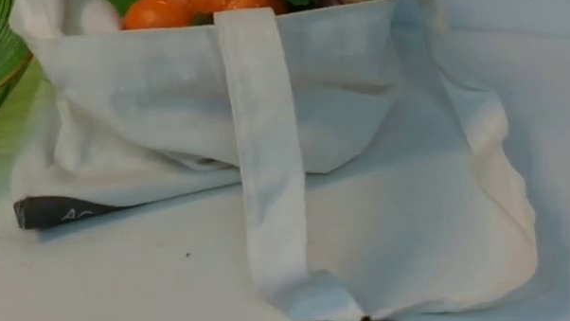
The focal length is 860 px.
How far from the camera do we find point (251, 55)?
1.083ft

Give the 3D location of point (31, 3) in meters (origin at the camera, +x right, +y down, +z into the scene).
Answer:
(-0.113, -0.070, 0.387)

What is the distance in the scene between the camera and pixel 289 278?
0.32 metres

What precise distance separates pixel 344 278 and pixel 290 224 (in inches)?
2.03

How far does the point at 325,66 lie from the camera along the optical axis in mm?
390

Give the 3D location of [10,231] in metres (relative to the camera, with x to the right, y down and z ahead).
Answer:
(-0.115, 0.030, 0.366)

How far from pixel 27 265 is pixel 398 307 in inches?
5.86

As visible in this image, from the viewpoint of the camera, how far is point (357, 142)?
41.9 cm

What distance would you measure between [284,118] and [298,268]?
56 millimetres

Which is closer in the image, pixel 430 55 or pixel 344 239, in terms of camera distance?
pixel 344 239

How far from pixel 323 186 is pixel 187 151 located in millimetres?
68

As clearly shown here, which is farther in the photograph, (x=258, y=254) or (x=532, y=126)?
(x=532, y=126)

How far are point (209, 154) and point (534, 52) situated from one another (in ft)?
0.81

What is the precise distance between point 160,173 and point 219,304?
0.08m

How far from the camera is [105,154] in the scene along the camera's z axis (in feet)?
1.27

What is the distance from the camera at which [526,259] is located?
1.165ft

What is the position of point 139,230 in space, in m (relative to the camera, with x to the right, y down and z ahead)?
(-0.062, 0.030, 0.371)

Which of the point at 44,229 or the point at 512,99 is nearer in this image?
the point at 44,229

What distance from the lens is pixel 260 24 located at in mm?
334

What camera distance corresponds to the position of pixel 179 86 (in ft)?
1.21

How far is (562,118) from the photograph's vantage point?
1.531 feet
